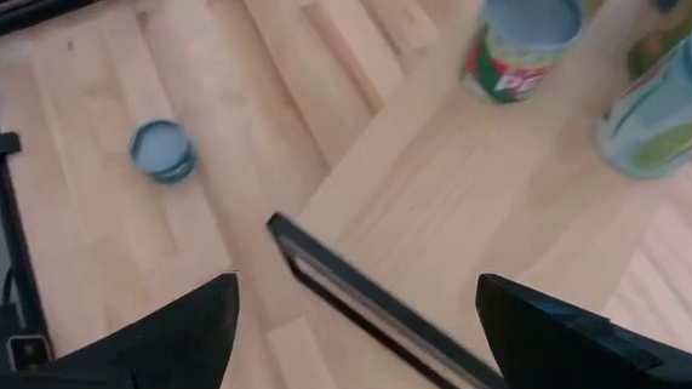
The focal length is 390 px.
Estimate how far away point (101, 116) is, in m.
0.469
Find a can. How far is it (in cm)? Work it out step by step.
Pixel: (532, 28)
Opposite edges: (480, 30), (558, 59)
Apparent size = sqrt((558 - 480)^2 + (59 - 30)^2) = 83 px
Real size: about 5.2 cm
Depth = focal length * real size / apparent size = 390 * 5.2 / 83 = 24.4 cm
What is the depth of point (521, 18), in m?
0.255
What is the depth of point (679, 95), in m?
0.215
